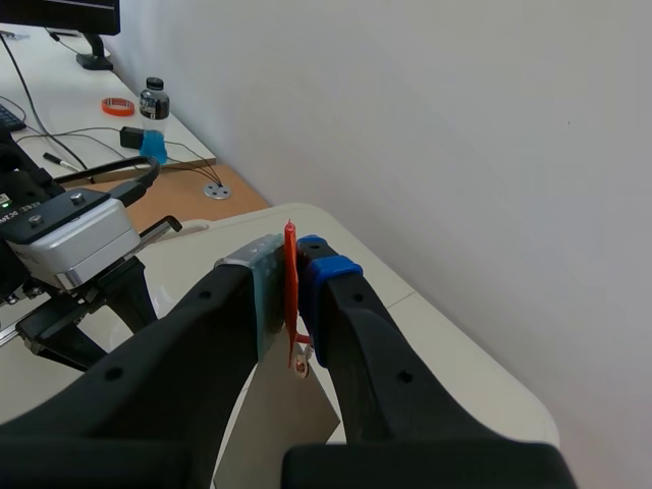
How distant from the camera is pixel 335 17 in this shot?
770 mm

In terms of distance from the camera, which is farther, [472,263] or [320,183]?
[320,183]

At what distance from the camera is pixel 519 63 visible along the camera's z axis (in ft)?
1.864

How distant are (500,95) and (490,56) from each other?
0.060 meters

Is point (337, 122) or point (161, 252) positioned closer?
point (161, 252)

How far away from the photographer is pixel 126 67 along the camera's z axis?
1505 mm

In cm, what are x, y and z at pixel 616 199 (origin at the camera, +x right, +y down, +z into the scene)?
(38.2, -5.8, 52.8)

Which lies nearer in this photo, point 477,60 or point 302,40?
point 477,60

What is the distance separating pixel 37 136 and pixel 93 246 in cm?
108.8

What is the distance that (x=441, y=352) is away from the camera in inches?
21.71

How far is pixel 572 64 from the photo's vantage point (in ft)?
1.720

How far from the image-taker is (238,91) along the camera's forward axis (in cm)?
104.9

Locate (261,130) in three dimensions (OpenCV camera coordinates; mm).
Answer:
(-182, -287, 1027)

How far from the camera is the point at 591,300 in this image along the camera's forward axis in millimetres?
579

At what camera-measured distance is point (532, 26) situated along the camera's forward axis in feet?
1.789

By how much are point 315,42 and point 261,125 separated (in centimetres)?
27.2

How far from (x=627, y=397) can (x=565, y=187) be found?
32.1 centimetres

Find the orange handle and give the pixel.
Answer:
[290,290]
